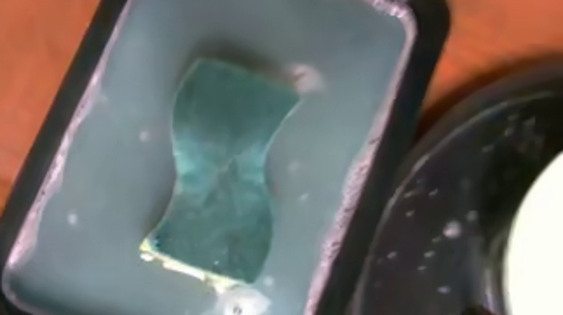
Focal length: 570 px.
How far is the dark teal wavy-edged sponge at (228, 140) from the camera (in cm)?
31.6
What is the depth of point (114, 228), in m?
0.327
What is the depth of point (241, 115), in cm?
31.9
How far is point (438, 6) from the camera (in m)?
0.358
